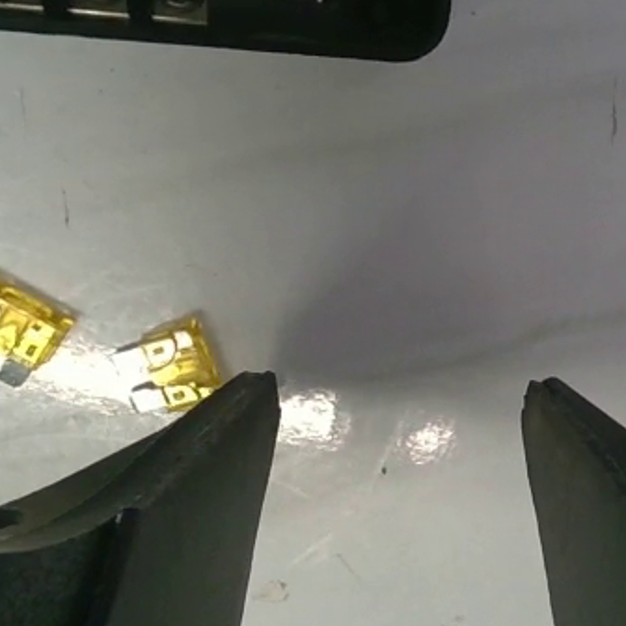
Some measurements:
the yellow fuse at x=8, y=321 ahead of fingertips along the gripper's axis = 0.3 inches
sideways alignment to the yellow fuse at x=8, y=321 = left by 2.9 inches
